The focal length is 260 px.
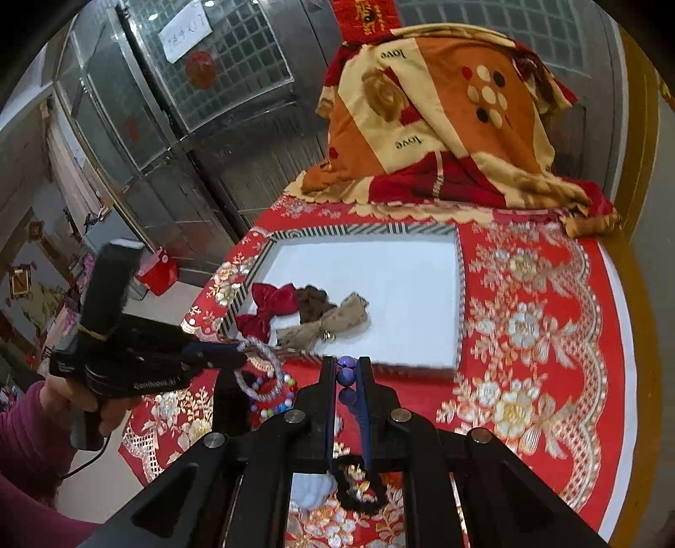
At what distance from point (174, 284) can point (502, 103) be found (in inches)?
106.11

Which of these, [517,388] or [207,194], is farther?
[207,194]

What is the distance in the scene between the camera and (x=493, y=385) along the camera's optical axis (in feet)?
0.781

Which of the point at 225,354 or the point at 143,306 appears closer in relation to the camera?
the point at 225,354

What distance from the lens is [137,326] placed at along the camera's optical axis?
0.603 ft

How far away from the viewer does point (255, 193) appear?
3.524ft

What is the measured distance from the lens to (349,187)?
521mm

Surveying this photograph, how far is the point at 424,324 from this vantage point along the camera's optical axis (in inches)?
12.17

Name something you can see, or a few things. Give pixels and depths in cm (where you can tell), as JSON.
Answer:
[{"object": "black scrunchie", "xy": [359, 488], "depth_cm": 21.5}, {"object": "silver bracelet", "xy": [264, 371]}, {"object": "folded blanket", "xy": [443, 126], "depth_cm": 40.2}, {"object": "red flowered tablecloth", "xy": [527, 329], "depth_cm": 26.0}, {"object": "purple bead bracelet", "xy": [347, 374]}, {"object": "tan bow", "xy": [333, 322], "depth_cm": 31.7}]

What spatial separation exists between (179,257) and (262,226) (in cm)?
204.4

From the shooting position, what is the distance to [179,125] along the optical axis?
2.732 ft

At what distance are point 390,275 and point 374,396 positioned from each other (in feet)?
0.967

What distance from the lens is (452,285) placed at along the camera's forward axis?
33.1 cm

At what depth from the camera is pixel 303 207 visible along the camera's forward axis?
0.579 metres

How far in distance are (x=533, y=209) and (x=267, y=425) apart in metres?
0.517

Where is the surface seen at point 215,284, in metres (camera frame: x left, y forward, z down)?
(0.250, 0.480, -0.030)

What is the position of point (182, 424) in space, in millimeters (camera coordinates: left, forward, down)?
(245, 315, 194)
